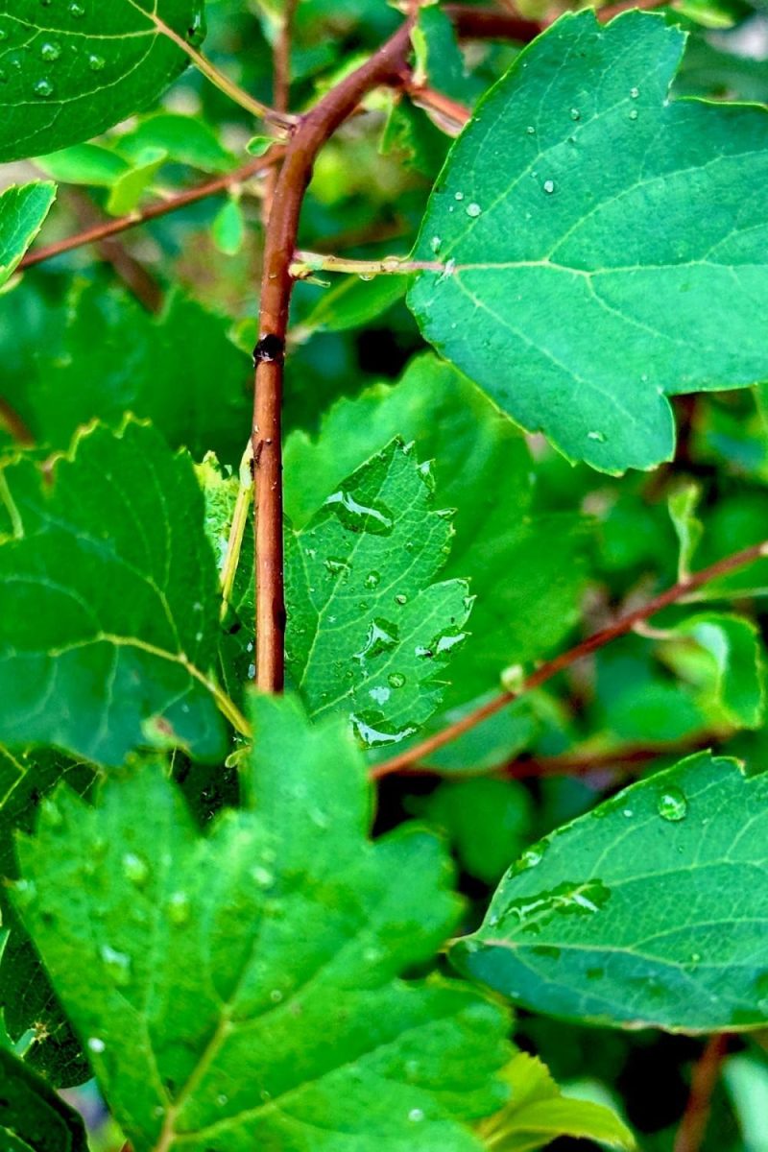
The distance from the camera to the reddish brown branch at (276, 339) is 5 inches.
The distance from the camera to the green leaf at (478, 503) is 6 inches.
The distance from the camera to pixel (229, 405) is 7 inches.
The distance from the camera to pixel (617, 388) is 5 inches.
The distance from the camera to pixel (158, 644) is 4 inches.
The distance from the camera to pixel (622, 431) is 5 inches.
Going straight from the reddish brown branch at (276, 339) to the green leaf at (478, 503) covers 2 inches.
